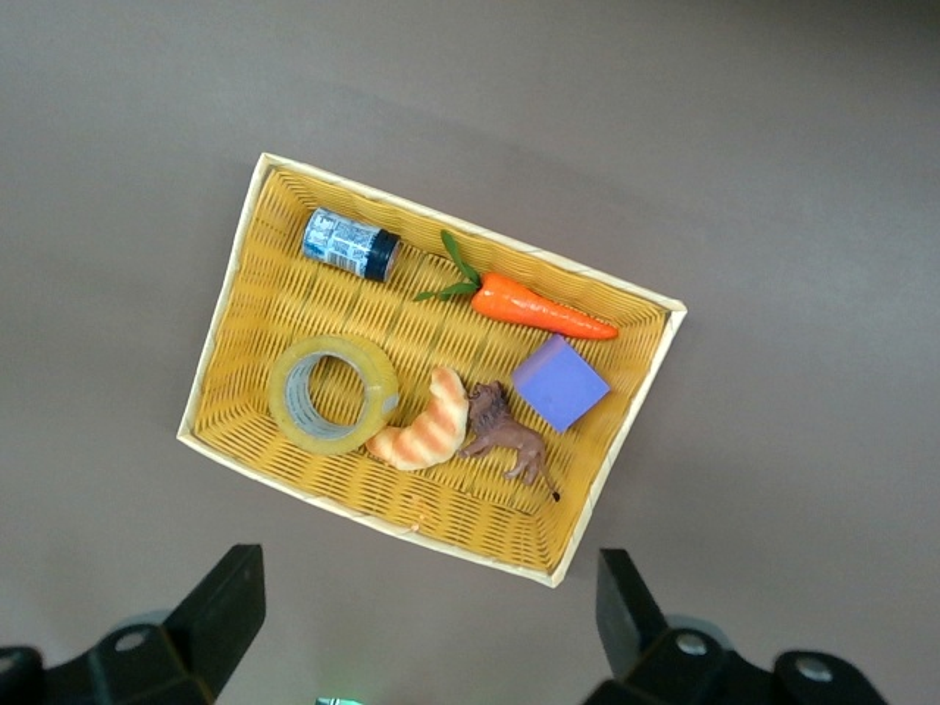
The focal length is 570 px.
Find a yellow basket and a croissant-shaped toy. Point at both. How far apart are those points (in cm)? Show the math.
Yellow basket: at (456, 507), depth ~ 57.0 cm
Croissant-shaped toy: at (416, 447), depth ~ 54.6 cm
Difference across the image ~ 7.5 cm
Depth difference = 57.0 - 54.6 = 2.4 cm
Straight-line distance = sqrt(difference across the image**2 + depth difference**2) = sqrt(7.5**2 + 2.4**2) = 7.9 cm
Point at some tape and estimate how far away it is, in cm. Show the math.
Position in the image: (320, 436)
Edge pixels: (269, 395), (397, 395)
Apparent size = 397 - 269 = 128 px
Real size ~ 11.8 cm
Distance from the camera = focal length * real size / apparent size = 570 * 11.8 / 128 = 52.5 cm
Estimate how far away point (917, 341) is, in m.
0.555
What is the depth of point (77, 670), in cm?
10.2
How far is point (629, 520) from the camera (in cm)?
59.2
